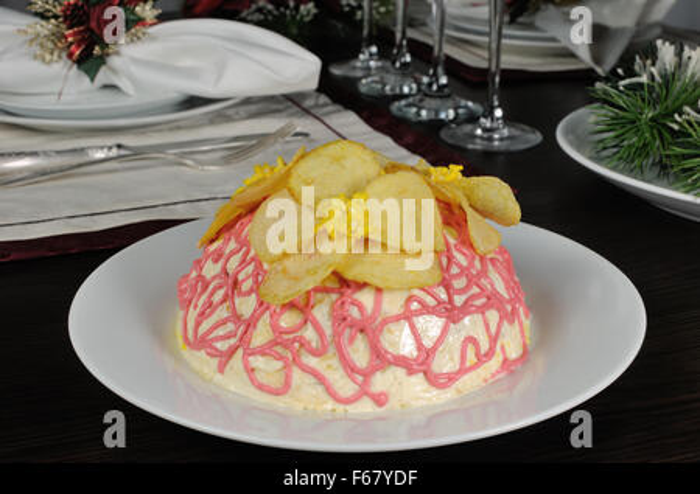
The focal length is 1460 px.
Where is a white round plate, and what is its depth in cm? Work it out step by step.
Location: (526, 396)
Edge pixels: (78, 350), (638, 350)
Apparent size = 638 - 78 = 560 px
Actual size ≈ 24.8 cm
Depth = focal length × actual size / apparent size = 1460 × 24.8 / 560 = 64.7 cm
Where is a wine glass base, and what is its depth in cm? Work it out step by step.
Location: (492, 139)
Edge pixels: (441, 135), (540, 139)
Apparent size = √((540 - 441)² + (139 - 135)²) = 99 px
Actual size ≈ 7.3 cm
Depth = focal length × actual size / apparent size = 1460 × 7.3 / 99 = 107.7 cm
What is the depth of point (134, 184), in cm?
95.8
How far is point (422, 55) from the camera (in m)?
1.379
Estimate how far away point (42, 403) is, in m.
0.674
